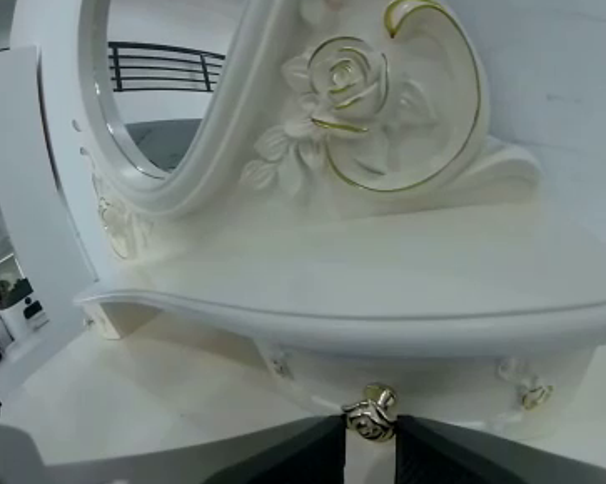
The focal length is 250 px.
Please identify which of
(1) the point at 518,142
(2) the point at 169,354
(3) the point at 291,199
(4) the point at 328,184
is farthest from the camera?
(2) the point at 169,354

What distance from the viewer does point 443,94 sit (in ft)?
0.444

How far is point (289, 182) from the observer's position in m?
0.228

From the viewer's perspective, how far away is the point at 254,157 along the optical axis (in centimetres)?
24.0

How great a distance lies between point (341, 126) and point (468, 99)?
0.085 metres

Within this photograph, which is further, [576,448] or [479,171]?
[479,171]

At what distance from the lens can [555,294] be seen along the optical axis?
45 mm

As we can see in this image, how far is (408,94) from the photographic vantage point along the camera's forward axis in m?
0.147

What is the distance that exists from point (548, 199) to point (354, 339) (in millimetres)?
162

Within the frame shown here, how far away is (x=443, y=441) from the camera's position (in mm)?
52

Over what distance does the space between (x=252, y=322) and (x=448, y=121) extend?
0.158 meters

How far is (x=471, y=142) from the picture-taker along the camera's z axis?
0.134 meters

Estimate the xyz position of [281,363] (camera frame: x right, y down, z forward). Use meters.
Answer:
(-0.015, 0.068, 0.137)

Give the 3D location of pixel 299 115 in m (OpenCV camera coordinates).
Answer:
(-0.006, -0.098, 0.199)

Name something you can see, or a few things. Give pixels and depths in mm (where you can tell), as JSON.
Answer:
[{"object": "drawer", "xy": [451, 379]}, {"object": "knob", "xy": [374, 416], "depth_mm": 86}]

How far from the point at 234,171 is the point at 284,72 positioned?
10.1cm

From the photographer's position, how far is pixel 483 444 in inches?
1.86

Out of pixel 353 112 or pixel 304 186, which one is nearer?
pixel 353 112
